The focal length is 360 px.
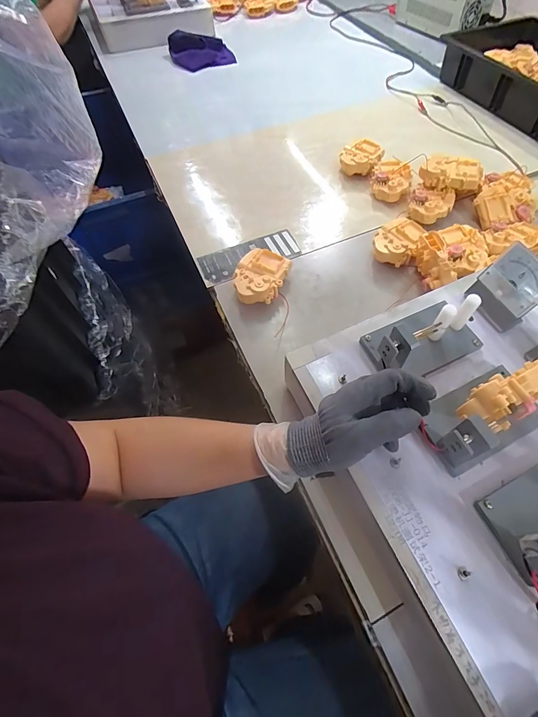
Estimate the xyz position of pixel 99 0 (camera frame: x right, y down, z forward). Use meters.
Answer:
(-0.546, -1.168, 1.146)

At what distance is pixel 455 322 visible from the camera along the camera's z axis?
0.384m

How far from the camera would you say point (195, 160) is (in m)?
0.760

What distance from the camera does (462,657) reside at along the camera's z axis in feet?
0.884

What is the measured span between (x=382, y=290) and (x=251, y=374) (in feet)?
0.811

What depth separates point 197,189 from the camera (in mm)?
689

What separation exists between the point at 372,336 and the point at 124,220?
736 millimetres

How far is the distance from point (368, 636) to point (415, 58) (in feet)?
4.541

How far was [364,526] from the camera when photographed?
0.386m

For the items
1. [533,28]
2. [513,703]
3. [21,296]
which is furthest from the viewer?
[533,28]

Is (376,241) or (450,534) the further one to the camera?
(376,241)

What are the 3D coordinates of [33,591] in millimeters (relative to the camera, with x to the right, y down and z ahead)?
(-117, 117, 198)

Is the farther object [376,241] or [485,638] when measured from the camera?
[376,241]

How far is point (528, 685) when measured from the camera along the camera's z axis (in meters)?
0.260

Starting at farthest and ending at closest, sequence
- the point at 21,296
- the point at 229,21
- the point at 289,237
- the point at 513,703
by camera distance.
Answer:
1. the point at 229,21
2. the point at 289,237
3. the point at 21,296
4. the point at 513,703

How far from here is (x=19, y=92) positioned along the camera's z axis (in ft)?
1.195

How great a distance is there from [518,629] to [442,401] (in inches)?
7.26

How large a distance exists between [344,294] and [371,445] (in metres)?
0.313

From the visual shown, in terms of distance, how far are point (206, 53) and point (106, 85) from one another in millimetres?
314

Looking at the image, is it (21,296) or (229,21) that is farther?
(229,21)

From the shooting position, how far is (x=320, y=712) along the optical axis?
0.417 m

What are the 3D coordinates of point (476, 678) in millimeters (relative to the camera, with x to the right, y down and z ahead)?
(153, 232, 264)

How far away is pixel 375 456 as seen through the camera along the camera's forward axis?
338mm
